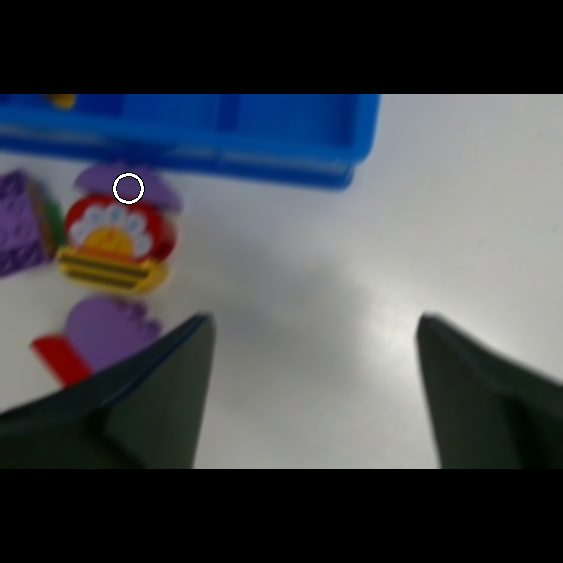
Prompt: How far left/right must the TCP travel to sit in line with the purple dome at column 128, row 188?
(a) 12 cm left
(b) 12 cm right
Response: (a) 12 cm left

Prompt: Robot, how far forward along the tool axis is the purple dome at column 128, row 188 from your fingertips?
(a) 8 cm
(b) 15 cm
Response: (b) 15 cm

